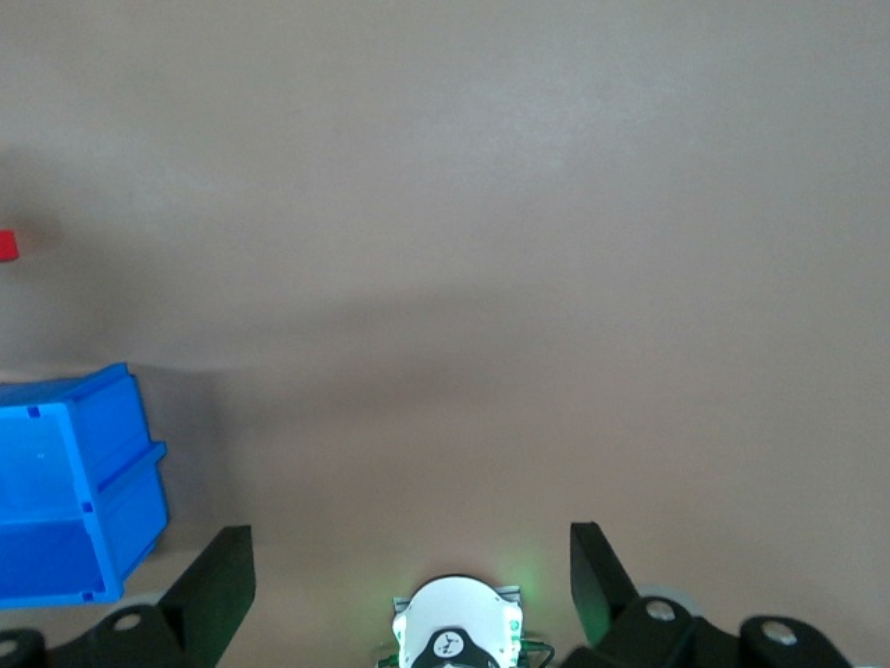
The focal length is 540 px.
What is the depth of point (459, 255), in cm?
65.8
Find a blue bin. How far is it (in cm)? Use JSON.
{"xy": [81, 494], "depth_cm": 58.8}
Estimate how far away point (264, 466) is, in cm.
74.4
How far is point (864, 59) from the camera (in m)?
0.58
